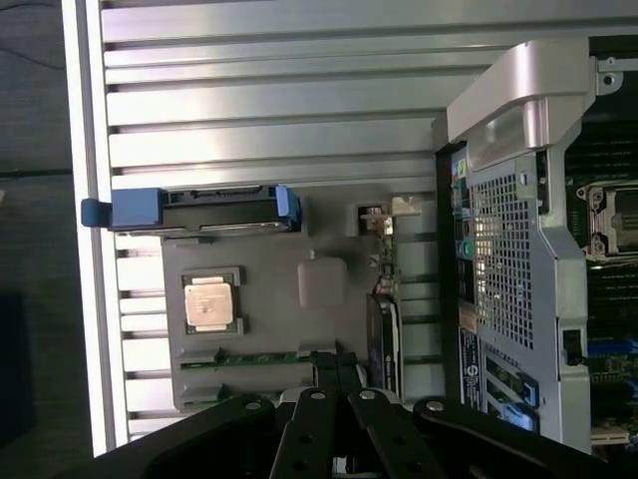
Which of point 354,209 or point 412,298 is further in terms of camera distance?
point 412,298

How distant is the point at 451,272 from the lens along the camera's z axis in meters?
0.366

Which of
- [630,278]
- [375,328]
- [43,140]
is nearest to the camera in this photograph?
[375,328]

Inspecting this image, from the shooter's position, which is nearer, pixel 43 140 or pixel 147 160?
pixel 147 160

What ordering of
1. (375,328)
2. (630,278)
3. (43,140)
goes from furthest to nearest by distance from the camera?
(43,140) > (630,278) > (375,328)

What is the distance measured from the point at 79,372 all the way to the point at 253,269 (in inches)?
46.32

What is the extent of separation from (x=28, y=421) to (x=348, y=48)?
4.911 ft

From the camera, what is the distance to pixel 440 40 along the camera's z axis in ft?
1.239

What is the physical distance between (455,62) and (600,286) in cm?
25.3

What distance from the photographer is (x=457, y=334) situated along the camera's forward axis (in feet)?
1.201

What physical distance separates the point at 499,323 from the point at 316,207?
185 mm

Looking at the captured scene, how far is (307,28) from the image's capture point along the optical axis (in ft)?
1.236

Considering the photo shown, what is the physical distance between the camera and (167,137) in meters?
0.378

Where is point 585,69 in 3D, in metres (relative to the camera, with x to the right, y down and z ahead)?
(0.144, -0.094, 0.209)

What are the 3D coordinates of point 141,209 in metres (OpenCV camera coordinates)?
(-0.099, -0.020, 0.219)

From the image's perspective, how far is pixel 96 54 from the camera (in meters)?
0.375

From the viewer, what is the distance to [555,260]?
212mm

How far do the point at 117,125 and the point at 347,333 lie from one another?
30.1cm

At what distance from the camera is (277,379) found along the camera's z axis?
1.230ft

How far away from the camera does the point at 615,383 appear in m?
0.365

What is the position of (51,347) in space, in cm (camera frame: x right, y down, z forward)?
(-85.1, 33.1, 123.8)

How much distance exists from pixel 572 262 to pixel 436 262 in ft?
0.565

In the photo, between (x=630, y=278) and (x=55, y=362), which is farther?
(x=55, y=362)
